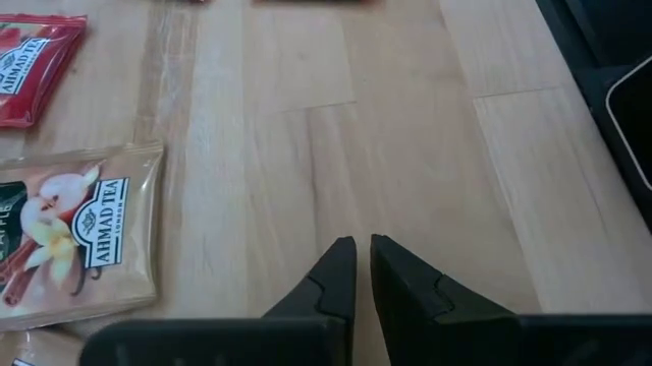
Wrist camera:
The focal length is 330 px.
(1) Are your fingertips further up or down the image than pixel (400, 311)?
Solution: Up.
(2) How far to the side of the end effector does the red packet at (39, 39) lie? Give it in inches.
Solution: 5.7 inches left.
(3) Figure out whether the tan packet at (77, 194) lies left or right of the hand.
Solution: Left.
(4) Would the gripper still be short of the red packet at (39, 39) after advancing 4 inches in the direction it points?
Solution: Nope.
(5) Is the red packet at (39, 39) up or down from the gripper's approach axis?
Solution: Up.
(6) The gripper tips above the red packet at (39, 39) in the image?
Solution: Nope.
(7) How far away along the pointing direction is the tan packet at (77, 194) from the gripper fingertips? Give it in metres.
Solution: About 0.016 metres.
